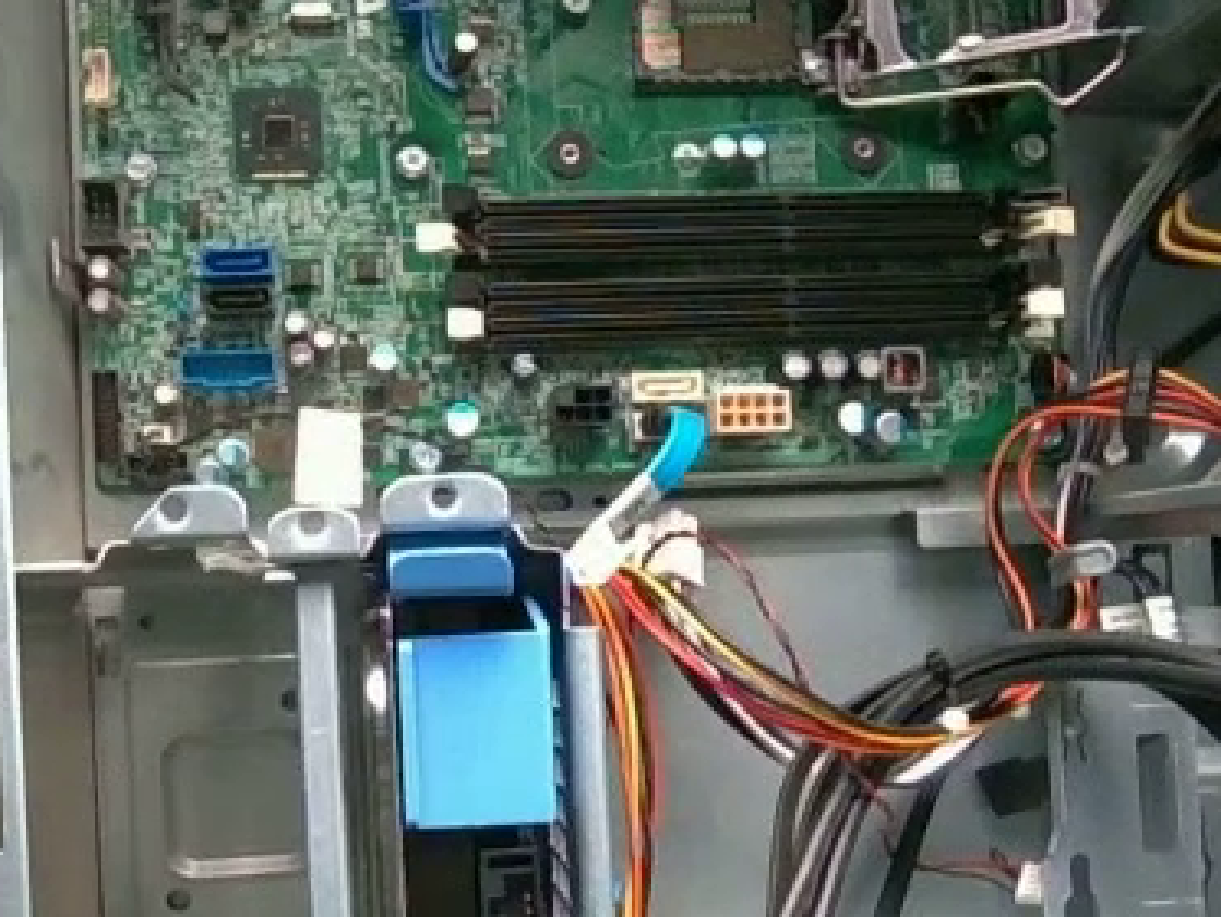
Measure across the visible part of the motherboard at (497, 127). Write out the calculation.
True size ≈ 24.6 cm
Edges: (80, 127), (1049, 127)
Apparent size = 1049 - 80 = 969 px
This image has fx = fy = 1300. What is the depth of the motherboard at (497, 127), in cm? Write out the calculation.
Depth = focal length * true size / apparent size = 1300 * 24.6 / 969 = 33.0 cm
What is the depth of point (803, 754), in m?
0.295
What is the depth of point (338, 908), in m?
0.181
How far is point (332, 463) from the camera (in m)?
0.273
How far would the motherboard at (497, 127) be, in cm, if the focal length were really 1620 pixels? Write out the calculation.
Depth = focal length * true size / apparent size = 1620 * 24.6 / 969 = 41.1 cm
